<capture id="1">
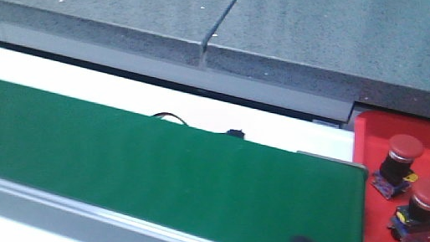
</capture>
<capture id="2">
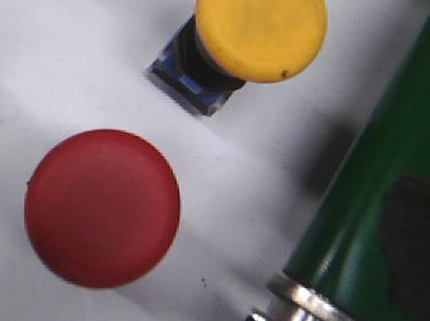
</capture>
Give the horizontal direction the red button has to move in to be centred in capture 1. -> left
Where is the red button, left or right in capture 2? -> left
